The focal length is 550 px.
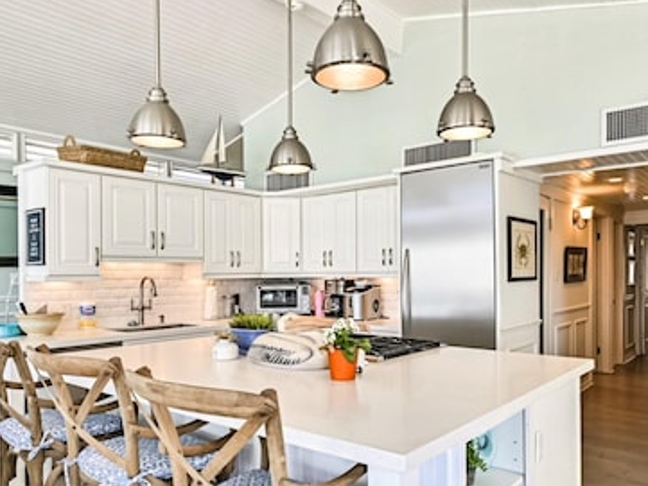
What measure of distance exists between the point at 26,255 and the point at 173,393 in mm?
3521

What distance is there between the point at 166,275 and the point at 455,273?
267 cm

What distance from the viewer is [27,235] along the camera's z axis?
166 inches

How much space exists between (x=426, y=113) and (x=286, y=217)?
1.74m

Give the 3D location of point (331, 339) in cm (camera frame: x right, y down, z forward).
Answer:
(3, 36, 203)

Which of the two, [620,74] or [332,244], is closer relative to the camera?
[620,74]

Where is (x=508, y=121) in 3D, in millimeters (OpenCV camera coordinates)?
(1368, -896, 4078)

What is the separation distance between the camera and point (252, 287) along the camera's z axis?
5.89 metres

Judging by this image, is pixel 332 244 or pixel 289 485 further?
pixel 332 244

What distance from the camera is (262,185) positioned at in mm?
5779

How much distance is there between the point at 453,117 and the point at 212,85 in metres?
3.09

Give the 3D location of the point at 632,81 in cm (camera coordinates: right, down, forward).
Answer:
(199, -103, 355)

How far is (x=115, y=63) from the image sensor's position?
4.49 meters

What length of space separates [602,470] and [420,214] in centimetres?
221

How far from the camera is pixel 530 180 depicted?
436 cm

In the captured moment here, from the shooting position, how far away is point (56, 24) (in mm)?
3945

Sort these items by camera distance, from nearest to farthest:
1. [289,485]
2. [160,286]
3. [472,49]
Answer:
[289,485] → [472,49] → [160,286]

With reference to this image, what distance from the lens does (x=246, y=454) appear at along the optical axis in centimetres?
209

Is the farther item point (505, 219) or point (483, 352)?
point (505, 219)

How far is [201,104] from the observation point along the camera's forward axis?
535 cm

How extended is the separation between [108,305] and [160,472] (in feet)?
10.7

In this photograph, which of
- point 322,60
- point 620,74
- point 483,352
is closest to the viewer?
point 322,60

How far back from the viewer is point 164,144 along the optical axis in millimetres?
2760
